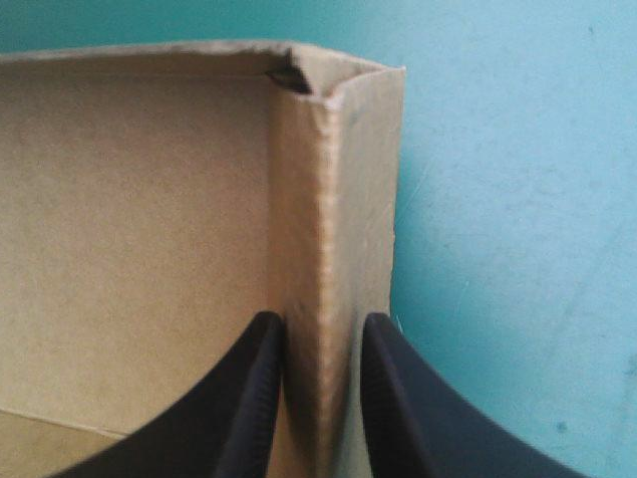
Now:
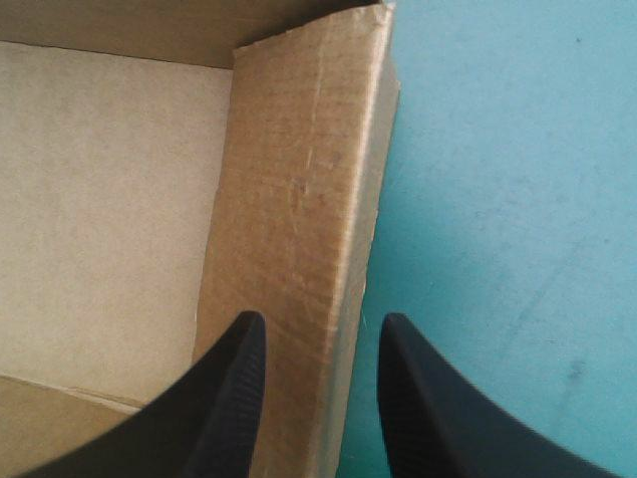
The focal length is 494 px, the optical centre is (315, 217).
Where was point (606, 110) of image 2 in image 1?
[628, 94]
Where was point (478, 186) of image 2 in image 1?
[505, 178]
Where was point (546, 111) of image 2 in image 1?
[567, 100]
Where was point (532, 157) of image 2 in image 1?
[558, 145]
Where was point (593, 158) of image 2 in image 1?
[622, 141]
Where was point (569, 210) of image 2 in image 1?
[604, 195]
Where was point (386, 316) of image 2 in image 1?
on the gripper
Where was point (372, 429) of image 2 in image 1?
hidden
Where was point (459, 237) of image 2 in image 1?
[492, 232]
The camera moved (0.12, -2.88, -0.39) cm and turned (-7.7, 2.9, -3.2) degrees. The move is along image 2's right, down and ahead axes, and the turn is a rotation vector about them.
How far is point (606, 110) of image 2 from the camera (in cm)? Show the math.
Same point in image 1: (628, 94)
Lens distortion: small
Without the rotation = (628, 94) rotated by (7.7, -2.9, 3.2) degrees = (614, 43)
Shift in y = 43 − 110 = -67 px
Pixels from centre = 43 − 217 = -174 px
Depth = (focal length × move down − pixels from centre × move ahead) ÷ shift = (494 × (-2.88) − (-174) × (-0.39)) ÷ (-67) = (-1422.72 − 67.86) ÷ (-67) = -1490.58 ÷ (-67) = 22.2 cm
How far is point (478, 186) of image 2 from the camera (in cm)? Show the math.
Same point in image 1: (505, 178)
Lens distortion: small
Without the rotation = (505, 178) rotated by (7.7, -2.9, 3.2) degrees = (484, 122)
Shift in y = 122 − 186 = -64 px
Pixels from centre = 122 − 217 = -95 px
Depth = (focal length × move down − pixels from centre × move ahead) ÷ shift = (494 × (-2.88) − (-95) × (-0.39)) ÷ (-64) = (-1422.72 − 37.05) ÷ (-64) = -1459.77 ÷ (-64) = 22.8 cm
